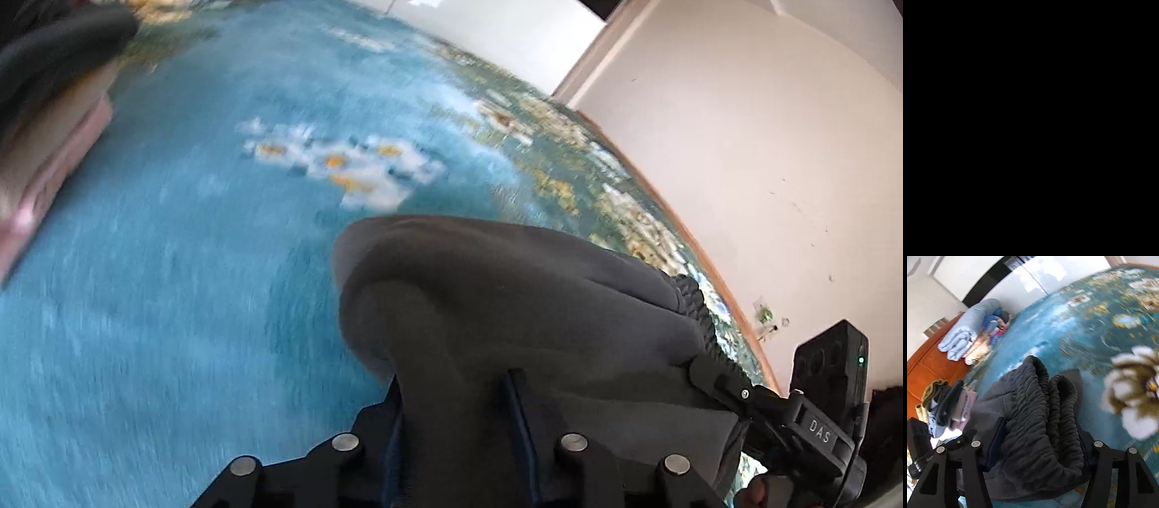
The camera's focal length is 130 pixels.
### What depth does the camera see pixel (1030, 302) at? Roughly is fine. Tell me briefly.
57 inches from the camera.

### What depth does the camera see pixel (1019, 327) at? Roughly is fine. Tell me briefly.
34 inches from the camera.

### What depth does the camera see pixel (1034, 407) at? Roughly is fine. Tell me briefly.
4 inches from the camera.

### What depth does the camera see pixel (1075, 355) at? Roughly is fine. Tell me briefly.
11 inches from the camera.

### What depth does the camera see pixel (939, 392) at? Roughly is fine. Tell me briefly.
16 inches from the camera.

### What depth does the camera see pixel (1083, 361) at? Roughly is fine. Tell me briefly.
9 inches from the camera.

